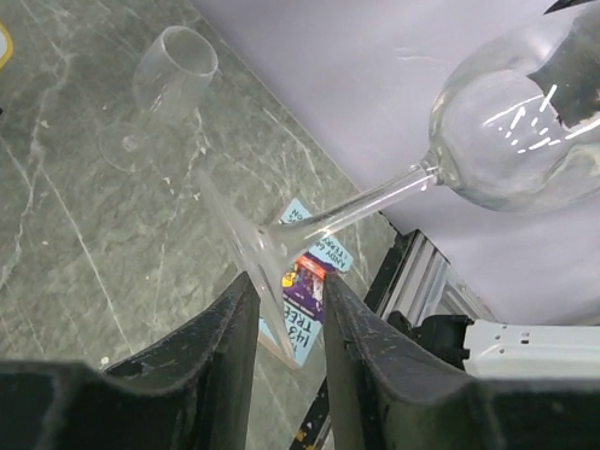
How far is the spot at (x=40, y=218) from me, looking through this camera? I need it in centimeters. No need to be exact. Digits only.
47
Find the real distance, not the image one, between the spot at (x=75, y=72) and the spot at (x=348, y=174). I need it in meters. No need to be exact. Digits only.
0.47
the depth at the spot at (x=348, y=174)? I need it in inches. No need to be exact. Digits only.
34
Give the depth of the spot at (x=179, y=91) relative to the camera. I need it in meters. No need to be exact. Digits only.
0.46
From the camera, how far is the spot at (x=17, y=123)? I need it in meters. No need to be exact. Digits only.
0.49
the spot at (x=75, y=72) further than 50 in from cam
No
